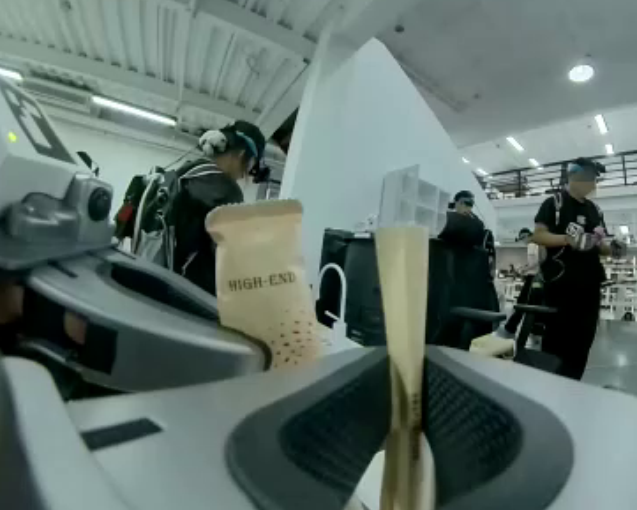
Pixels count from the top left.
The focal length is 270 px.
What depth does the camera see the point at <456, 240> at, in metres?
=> 1.398 metres
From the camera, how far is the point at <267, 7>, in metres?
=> 1.721 metres
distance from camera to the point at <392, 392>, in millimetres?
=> 102 millimetres
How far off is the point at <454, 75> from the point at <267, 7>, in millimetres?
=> 5507 millimetres
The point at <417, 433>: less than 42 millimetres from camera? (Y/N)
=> N
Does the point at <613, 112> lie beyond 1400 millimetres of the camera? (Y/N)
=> Y
